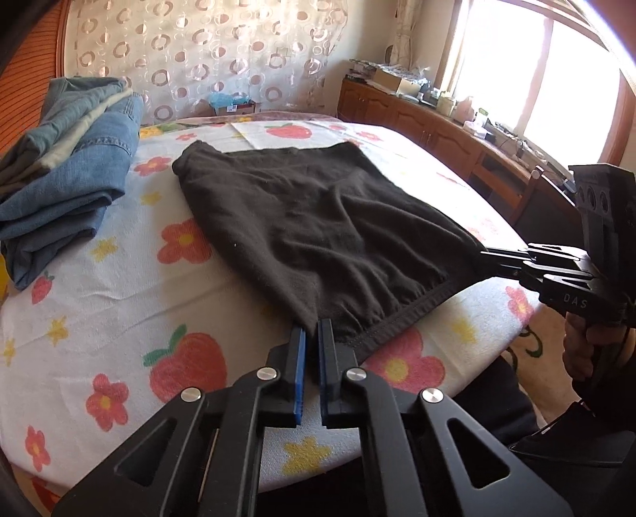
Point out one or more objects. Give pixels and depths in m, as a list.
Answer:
- flowered bed (119, 285): 0.140 m
- black pants (318, 227): 0.183 m

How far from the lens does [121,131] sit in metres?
0.159

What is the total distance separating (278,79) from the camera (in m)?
1.573

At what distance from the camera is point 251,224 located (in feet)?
0.576

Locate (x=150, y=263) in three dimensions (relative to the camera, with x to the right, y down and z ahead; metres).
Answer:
(-0.122, -0.004, 0.158)

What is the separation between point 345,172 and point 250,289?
172mm

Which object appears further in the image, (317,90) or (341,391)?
(317,90)

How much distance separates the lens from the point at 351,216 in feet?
0.648

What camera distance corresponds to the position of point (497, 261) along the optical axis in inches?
5.49

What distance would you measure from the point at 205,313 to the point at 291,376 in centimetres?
8.9

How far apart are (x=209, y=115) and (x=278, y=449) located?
2.129 m

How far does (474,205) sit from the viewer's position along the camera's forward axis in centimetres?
31.6

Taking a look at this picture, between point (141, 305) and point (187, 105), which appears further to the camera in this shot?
point (187, 105)

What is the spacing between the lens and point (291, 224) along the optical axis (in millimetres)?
183

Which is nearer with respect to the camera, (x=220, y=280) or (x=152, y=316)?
(x=152, y=316)

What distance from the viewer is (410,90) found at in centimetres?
139.3

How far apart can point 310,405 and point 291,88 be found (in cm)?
222.4

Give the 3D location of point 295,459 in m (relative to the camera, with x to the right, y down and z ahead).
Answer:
(-0.008, 0.095, 0.097)
